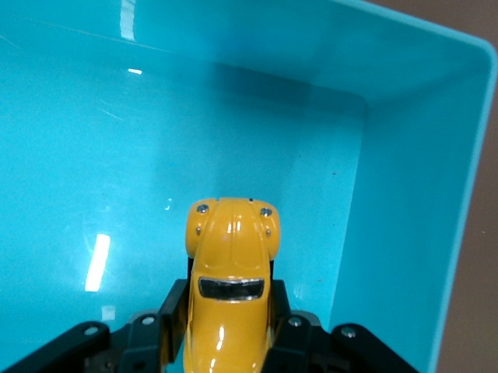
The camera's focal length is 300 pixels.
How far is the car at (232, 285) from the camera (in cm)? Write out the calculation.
Actual size ≈ 3.6 cm
Opposite edges: (190, 285), (269, 286)
Apparent size = √((269 - 190)² + (286 - 285)²) = 79 px
Depth = focal length · actual size / apparent size = 300 · 3.6 / 79 = 13.7 cm
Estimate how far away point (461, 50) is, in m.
0.164
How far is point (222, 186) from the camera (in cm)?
24.2
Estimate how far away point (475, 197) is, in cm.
30.0
